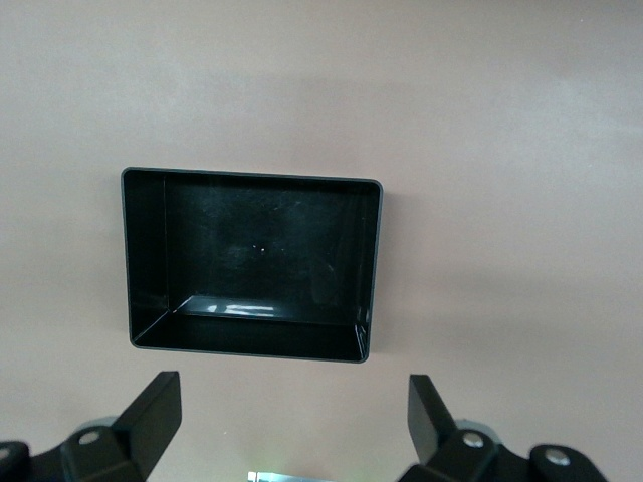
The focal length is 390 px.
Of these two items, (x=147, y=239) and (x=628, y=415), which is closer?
(x=147, y=239)

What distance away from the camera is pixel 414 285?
23.19 inches

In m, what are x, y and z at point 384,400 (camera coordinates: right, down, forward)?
(0.097, 0.255, 0.627)

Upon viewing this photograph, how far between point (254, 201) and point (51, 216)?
313 mm

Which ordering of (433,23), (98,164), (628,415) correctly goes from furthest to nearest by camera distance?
(628,415) > (98,164) > (433,23)

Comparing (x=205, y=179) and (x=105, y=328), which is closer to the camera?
(x=205, y=179)

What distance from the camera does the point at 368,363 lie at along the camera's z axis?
24.28 inches

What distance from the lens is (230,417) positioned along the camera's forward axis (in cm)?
64.2

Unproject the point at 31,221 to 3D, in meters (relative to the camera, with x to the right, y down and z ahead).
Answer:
(-0.446, -0.032, 0.587)

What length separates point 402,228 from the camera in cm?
57.3

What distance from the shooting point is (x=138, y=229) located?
0.511m

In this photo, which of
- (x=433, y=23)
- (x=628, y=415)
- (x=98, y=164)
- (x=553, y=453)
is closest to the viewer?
(x=553, y=453)

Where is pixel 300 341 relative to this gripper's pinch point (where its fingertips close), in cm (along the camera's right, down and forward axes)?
(-2.2, 7.9, 38.0)

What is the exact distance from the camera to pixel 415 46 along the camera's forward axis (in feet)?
1.721

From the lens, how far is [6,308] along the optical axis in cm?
61.6

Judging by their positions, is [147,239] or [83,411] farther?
[83,411]

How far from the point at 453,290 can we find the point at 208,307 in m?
0.379

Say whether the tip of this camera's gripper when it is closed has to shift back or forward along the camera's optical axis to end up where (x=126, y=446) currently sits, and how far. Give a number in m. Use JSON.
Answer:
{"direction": "back", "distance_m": 0.051}

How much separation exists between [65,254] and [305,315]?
0.384 meters

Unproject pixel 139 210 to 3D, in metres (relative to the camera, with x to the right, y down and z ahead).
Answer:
(-0.244, -0.042, 0.510)

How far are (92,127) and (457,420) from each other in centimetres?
71.8

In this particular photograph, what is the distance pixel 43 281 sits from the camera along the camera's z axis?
0.606 meters

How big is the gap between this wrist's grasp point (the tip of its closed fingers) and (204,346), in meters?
0.385

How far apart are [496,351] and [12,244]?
77.0cm

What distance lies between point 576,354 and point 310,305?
42.1 cm

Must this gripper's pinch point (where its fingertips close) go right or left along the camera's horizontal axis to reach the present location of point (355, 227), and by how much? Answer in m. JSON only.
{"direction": "right", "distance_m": 0.057}

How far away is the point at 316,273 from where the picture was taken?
59.1 centimetres
